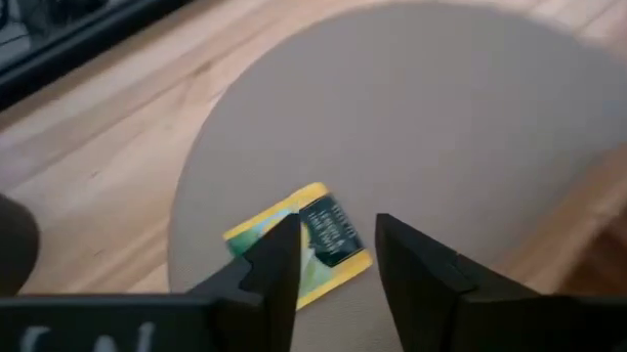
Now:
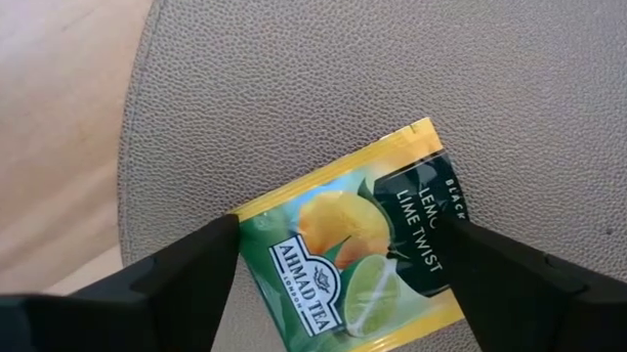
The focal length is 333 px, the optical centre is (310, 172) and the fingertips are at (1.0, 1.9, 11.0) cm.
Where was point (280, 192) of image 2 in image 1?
[249, 222]
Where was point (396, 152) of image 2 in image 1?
[306, 196]
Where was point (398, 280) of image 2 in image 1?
[315, 260]
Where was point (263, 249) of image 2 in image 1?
[243, 250]
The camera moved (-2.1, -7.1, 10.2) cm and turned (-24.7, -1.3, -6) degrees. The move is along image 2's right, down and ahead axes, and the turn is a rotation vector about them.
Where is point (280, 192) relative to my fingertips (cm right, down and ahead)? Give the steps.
In image 1: (249, 222)
Lens distortion: small
With the camera's turn undone = (249, 222) rotated by (24.7, 1.3, 6) degrees = (258, 69)
Parallax in y = 69 − 192 = -123 px
Pixels from centre = 69 − 172 = -103 px
Depth = (focal length × move down − pixels from centre × move ahead) ÷ parallax = (333 × (-7.1) − (-103) × 10.2) ÷ (-123) = (-2364.3 − (-1050.6)) ÷ (-123) = -1313.7 ÷ (-123) = 10.7 cm
Right of the camera = (x − centre x) × depth ÷ focal length = (280 − 310) × 10.7 ÷ 333 = -1.0 cm
Down from the camera = (y − centre y) × depth ÷ focal length = (192 − 172) × 10.7 ÷ 333 = 0.6 cm
From the fingertips = (right, down, depth) − fingertips = (-1.0, 0.6, 10.7) − (1.0, 1.9, 11.0) = (-2.0, -1.3, -0.3) cm
Between the fingers? maybe
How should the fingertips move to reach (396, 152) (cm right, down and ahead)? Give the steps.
In image 1: (306, 196)
Lens distortion: small
With the camera's turn undone = (306, 196) rotated by (24.7, 1.3, 6) degrees = (319, 47)
Parallax in y = 47 − 152 = -105 px
Pixels from centre = 47 − 172 = -125 px
Depth = (focal length × move down − pixels from centre × move ahead) ÷ parallax = (333 × (-7.1) − (-125) × 10.2) ÷ (-105) = (-2364.3 − (-1275)) ÷ (-105) = -1089.3 ÷ (-105) = 10.4 cm
Right of the camera = (x − centre x) × depth ÷ focal length = (396 − 310) × 10.4 ÷ 333 = 2.7 cm
Down from the camera = (y − centre y) × depth ÷ focal length = (152 − 172) × 10.4 ÷ 333 = -0.6 cm
From the fingertips = (right, down, depth) − fingertips = (2.7, -0.6, 10.4) − (1.0, 1.9, 11.0) = (1.7, -2.5, -0.6) cm
Between the fingers? no
